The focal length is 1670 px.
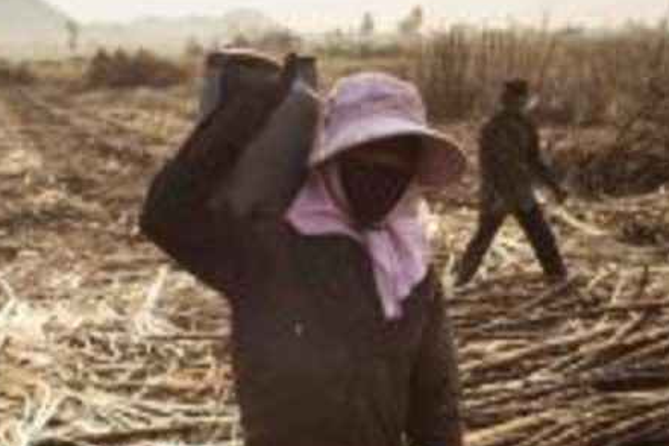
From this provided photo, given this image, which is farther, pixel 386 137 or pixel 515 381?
pixel 515 381

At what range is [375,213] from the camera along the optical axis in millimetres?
2815

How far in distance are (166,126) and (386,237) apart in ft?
74.3

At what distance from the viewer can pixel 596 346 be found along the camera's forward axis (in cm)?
647

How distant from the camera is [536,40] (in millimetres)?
25440

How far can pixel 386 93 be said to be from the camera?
2.76m

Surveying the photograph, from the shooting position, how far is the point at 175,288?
8751mm

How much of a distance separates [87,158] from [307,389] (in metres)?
16.8

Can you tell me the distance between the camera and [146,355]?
7.15 meters

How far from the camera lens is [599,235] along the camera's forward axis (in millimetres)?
10422

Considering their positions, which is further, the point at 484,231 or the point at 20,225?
the point at 20,225

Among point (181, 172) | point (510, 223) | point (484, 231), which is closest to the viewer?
point (181, 172)

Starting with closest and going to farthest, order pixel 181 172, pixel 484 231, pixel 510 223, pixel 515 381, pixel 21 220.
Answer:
pixel 181 172 < pixel 515 381 < pixel 484 231 < pixel 510 223 < pixel 21 220

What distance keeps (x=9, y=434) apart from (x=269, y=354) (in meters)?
3.29

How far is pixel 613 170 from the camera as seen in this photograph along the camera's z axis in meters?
13.4

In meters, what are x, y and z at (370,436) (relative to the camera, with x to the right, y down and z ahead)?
(0.06, 0.35, 2.79)

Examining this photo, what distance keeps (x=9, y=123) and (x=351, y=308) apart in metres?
25.1

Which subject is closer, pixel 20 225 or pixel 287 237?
pixel 287 237

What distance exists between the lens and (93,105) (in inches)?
1359

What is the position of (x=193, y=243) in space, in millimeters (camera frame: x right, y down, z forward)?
(-233, 34, 2763)

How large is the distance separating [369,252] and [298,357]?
0.71 feet

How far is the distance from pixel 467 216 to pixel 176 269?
2887 mm

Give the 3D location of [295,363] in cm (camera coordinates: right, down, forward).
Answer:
(-6, 23, 274)
